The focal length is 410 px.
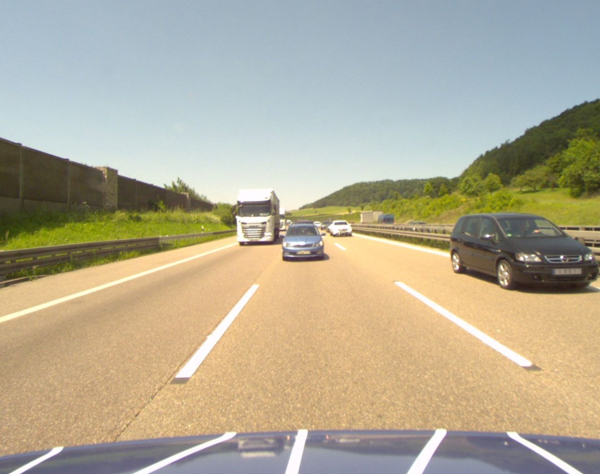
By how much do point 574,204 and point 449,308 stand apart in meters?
53.1

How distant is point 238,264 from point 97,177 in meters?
19.1

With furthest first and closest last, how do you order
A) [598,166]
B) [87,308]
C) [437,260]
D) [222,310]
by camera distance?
[598,166], [437,260], [87,308], [222,310]

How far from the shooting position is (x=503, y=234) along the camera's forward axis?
37.2 feet

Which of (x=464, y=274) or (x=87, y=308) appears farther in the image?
(x=464, y=274)

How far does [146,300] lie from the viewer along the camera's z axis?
925cm

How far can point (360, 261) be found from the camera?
53.3 ft

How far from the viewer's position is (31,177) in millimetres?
21971

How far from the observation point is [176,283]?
11.6 metres

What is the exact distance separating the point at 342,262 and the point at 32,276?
1027 cm

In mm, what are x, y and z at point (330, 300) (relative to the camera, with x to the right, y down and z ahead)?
(653, 1307, 8583)

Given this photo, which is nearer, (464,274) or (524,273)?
(524,273)

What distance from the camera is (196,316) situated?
294 inches

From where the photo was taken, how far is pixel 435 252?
18.9m

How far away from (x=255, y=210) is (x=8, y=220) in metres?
15.3

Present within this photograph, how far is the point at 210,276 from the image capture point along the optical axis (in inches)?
513

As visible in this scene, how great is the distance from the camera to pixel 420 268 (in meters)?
13.2

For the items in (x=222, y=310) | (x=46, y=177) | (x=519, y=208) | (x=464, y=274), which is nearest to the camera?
(x=222, y=310)

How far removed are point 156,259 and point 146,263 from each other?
1747 millimetres

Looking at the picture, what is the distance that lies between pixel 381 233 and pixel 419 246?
14478 millimetres

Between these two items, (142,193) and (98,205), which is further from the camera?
(142,193)

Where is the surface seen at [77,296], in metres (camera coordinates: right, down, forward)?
(-5.39, 1.43, 10.01)

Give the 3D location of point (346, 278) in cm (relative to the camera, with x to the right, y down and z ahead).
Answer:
(133, 116, 1168)
